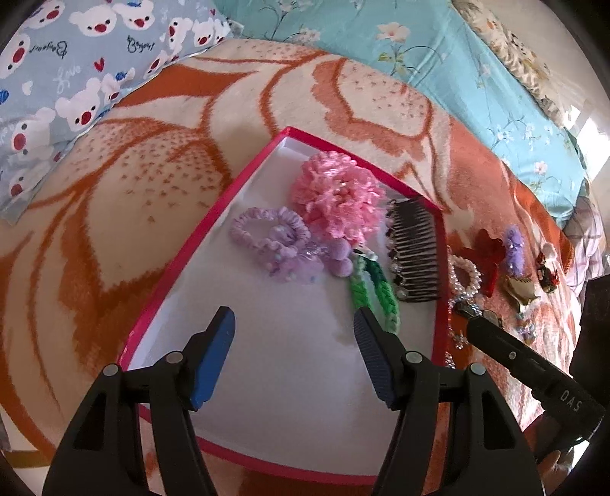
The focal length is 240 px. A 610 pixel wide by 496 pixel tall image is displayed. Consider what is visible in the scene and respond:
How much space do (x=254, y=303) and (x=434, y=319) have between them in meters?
0.16

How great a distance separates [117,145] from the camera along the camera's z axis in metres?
0.20

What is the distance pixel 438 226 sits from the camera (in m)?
0.24

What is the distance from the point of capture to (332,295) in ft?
0.59

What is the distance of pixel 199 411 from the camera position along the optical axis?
112 millimetres

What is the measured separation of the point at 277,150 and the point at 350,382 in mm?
232

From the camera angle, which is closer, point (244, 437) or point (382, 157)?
point (244, 437)

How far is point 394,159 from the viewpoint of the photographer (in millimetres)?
312

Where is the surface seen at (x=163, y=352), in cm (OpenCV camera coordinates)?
(-8.4, 6.6, 12.5)

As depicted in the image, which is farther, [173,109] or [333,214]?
[173,109]

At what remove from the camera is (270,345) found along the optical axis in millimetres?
149

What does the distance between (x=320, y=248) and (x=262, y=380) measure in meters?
0.10

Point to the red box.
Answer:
(440, 267)

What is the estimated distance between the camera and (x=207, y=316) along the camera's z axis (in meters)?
0.15

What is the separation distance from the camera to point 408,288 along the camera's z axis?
0.19 meters

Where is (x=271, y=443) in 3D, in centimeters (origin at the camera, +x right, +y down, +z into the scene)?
(-1.4, 12.5, 11.4)

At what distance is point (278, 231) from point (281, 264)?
27 millimetres

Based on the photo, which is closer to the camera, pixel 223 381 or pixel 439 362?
pixel 223 381
